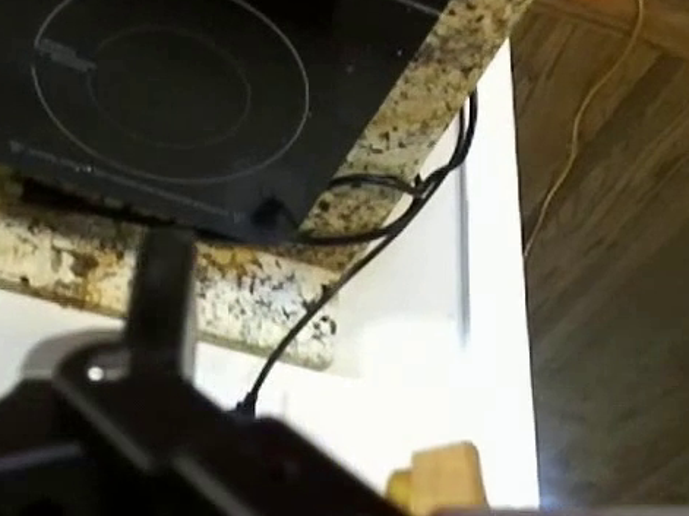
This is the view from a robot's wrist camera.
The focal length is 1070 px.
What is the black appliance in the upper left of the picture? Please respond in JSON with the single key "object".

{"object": "cooktop"}

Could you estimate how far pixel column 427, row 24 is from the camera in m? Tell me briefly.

Around 0.727 m.

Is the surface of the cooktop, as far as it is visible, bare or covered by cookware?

Bare

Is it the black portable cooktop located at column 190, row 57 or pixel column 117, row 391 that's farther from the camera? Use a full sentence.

It would be the black portable cooktop located at column 190, row 57.

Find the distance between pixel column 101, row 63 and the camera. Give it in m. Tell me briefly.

Pixel column 101, row 63 sits about 0.760 m away.

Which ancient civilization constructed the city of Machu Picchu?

Machu Picchu was constructed by the Inca civilization.

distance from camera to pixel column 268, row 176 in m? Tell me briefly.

0.850 m from the camera.

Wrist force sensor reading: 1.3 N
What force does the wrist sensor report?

1.3 N

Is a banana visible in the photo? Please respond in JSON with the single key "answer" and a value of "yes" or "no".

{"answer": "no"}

